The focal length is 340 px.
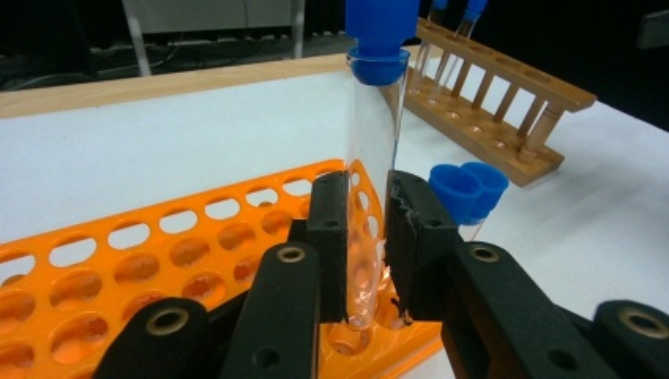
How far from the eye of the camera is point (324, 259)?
0.079 m

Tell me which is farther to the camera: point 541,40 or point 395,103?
point 541,40

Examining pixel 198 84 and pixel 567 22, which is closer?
pixel 198 84

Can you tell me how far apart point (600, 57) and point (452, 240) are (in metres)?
1.075

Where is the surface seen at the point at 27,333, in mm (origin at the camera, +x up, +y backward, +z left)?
(-53, -125, 113)

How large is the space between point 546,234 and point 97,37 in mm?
2213

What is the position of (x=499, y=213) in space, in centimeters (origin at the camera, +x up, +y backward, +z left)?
(-2.0, -28.2, -13.6)

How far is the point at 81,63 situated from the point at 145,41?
0.595 meters

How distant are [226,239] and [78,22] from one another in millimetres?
1539

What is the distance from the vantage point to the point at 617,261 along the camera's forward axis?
0.845 ft

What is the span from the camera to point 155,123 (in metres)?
0.316

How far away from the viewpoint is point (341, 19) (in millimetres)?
2414

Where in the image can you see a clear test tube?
(374,150)

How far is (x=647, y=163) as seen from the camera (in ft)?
1.230

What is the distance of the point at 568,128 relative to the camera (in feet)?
1.360

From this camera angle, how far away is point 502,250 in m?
0.073

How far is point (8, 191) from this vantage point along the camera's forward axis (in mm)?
235

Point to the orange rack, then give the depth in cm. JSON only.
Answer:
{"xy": [144, 261], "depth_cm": 15.6}
